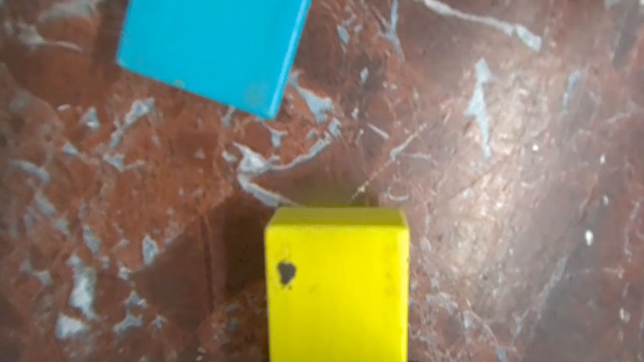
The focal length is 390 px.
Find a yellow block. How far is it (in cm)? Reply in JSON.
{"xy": [338, 252], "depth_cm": 7.7}
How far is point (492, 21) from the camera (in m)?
0.091
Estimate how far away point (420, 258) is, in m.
0.099
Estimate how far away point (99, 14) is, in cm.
7.9
